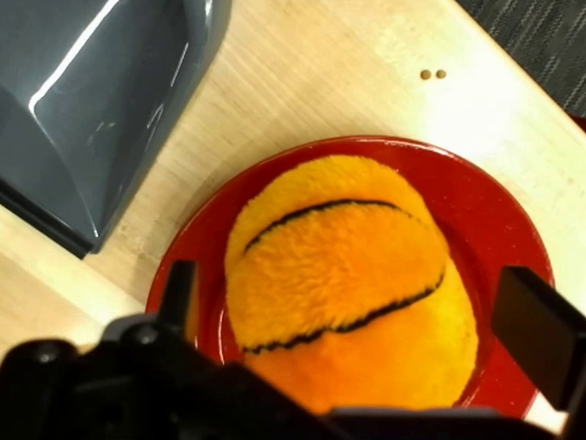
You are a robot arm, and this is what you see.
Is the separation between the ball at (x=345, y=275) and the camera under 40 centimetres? yes
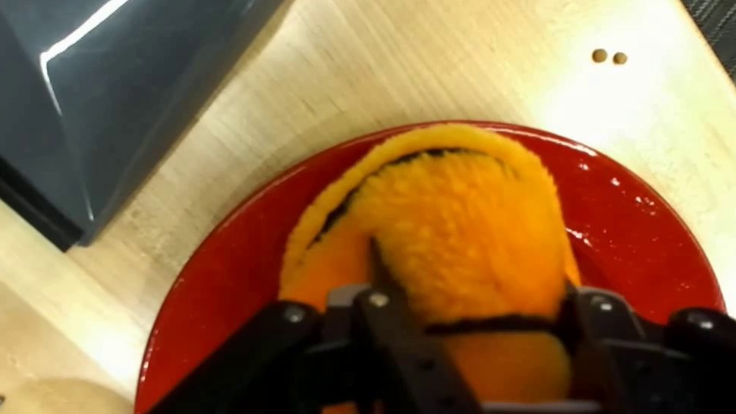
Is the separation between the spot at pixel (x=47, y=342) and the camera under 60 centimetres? yes
